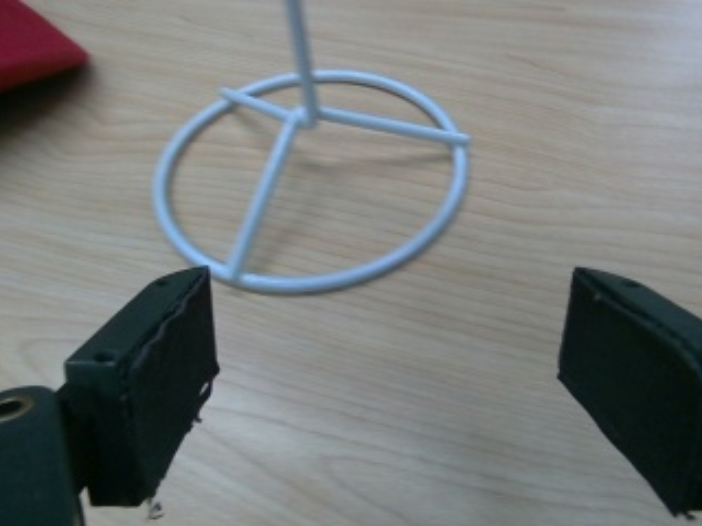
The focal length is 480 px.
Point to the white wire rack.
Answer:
(310, 183)

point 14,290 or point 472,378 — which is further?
point 14,290

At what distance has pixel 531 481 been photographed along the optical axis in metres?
0.131

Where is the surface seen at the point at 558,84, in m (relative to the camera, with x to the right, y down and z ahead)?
(0.102, -0.088, 0.235)

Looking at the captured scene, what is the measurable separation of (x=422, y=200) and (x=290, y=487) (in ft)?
0.386

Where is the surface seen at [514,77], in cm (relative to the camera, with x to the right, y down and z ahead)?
(8.3, -9.4, 24.1)

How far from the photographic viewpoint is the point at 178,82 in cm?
26.2

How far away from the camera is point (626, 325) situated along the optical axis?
3.09 inches

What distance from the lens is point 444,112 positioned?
0.728ft

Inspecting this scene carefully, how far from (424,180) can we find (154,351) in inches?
6.01

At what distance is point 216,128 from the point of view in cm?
23.4

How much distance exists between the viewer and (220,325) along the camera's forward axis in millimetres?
168

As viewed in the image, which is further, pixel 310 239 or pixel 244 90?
pixel 244 90

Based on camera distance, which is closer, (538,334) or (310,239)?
(538,334)

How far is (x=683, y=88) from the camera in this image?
226 mm

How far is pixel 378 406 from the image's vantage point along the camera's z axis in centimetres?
14.7

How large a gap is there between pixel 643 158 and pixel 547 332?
0.098 meters

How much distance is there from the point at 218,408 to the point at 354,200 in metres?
0.097
